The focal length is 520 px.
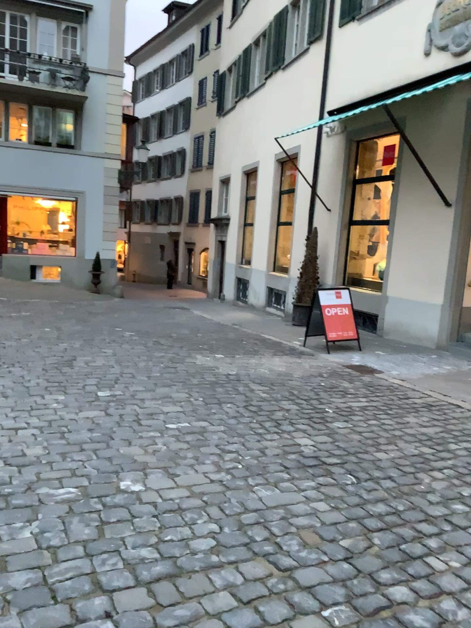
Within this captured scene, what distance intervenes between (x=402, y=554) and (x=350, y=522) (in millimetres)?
306

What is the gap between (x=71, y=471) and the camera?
287 centimetres

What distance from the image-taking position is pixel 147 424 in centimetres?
379

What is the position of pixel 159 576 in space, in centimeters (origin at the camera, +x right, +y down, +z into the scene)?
(-29, 105, 203)

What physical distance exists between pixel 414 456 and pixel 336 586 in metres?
1.78

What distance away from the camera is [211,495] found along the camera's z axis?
2764 millimetres

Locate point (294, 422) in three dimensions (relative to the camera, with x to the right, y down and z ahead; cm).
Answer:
(48, 93, 418)

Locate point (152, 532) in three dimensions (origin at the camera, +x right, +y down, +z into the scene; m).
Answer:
(-0.37, 1.02, 2.34)

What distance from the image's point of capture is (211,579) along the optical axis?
6.72ft

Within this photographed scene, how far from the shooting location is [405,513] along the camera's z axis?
2758 mm

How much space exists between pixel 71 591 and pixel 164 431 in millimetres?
1794

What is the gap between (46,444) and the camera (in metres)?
3.22

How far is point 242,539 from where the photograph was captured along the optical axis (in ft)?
7.74

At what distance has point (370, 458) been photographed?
351 centimetres

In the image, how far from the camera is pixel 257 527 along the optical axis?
97.5 inches
